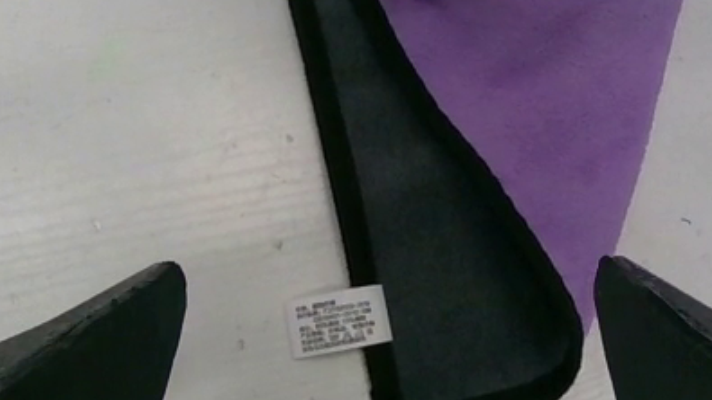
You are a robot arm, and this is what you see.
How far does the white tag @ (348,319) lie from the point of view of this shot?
Approximately 254 mm.
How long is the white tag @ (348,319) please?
I'd guess 35 mm.
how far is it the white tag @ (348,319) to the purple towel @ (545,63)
About 136 mm, straight-line.
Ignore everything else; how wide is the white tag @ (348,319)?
It's about 20 mm across.
